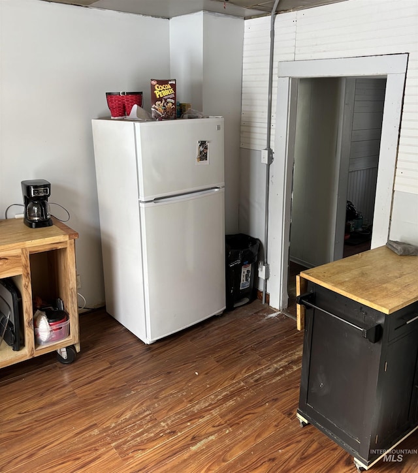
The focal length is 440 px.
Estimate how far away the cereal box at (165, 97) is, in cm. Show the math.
Edge pixels: (162, 79), (163, 119)
True span ≈ 25.3 cm
Span in pixels = √((163 - 162)² + (119 - 79)²) = 40 px
Depth = focal length × true span / span in pixels = 440 × 25.3 / 40 = 278.3 cm
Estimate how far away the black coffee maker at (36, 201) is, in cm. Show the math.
Edge pixels: (35, 179), (39, 227)
True span ≈ 30.2 cm
Span in pixels = √((39 - 35)² + (227 - 179)²) = 48 px
Depth = focal length × true span / span in pixels = 440 × 30.2 / 48 = 276.8 cm
